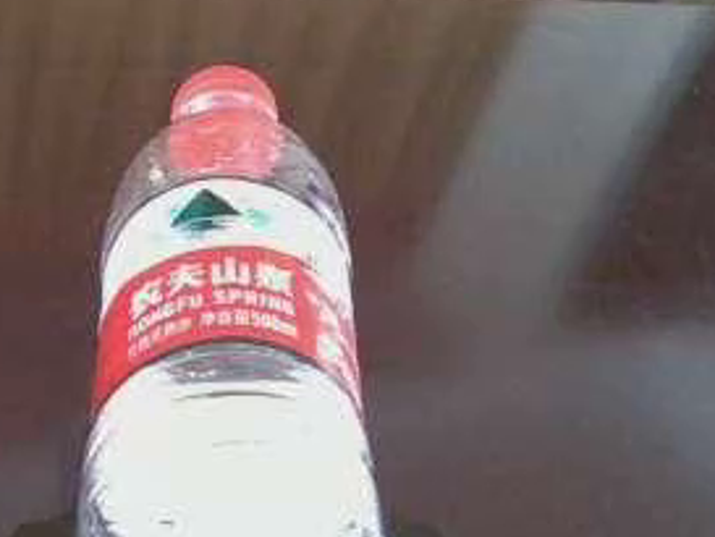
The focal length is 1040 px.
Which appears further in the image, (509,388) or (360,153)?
(360,153)

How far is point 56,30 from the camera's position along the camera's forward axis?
1.325ft

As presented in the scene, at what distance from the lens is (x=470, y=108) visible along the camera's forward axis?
18.30 inches

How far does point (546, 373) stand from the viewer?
330 mm

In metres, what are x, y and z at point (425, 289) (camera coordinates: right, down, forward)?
(0.021, 0.007, 0.345)

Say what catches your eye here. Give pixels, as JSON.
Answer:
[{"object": "bottle", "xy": [223, 388]}]

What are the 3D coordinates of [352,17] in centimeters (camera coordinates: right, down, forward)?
(-0.4, -12.0, 50.3)

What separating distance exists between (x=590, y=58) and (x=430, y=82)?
4.60 inches

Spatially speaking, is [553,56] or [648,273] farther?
[553,56]

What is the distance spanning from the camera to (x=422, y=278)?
348mm

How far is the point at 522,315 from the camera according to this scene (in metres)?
0.351

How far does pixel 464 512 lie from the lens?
0.271 metres

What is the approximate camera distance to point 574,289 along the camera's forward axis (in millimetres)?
376

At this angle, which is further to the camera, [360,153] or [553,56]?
[553,56]

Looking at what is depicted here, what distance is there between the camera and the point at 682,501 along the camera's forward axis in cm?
30.5

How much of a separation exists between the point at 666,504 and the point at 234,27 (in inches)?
10.49

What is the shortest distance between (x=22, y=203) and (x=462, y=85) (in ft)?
0.776
